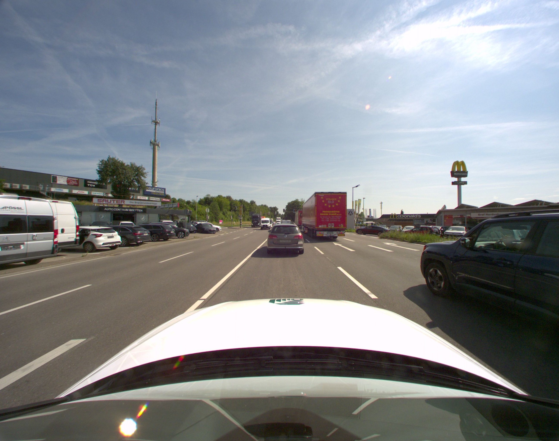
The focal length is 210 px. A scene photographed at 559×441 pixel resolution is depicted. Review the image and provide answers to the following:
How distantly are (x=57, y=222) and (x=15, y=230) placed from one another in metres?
1.68

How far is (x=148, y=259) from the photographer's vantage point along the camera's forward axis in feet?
29.6

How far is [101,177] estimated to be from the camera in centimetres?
4605

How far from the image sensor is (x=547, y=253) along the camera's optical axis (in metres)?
2.51

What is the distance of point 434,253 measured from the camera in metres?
4.33

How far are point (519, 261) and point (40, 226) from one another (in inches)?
574

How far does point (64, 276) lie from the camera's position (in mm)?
6362

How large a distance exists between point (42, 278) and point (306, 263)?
8154 millimetres

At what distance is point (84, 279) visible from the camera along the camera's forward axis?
5.93m

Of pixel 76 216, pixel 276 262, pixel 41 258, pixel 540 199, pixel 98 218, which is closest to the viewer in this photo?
pixel 276 262

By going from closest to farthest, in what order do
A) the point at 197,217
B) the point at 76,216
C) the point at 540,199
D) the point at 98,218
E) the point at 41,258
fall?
the point at 41,258
the point at 76,216
the point at 540,199
the point at 98,218
the point at 197,217

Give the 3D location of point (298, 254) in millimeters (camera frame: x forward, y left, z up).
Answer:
(9696, -684, -1612)

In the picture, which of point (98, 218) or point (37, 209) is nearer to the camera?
point (37, 209)

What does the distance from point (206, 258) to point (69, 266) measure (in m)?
5.03

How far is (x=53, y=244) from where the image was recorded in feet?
28.3

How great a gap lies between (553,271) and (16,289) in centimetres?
1005

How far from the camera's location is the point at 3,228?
720 centimetres

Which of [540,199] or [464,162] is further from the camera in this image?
[464,162]

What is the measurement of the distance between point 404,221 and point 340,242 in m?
39.8

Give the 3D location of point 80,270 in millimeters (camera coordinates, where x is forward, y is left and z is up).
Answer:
(7182, 6977, -1733)

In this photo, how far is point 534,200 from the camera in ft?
73.7

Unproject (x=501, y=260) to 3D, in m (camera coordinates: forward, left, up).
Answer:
(2.99, -3.12, -0.59)

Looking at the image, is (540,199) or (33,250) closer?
(33,250)
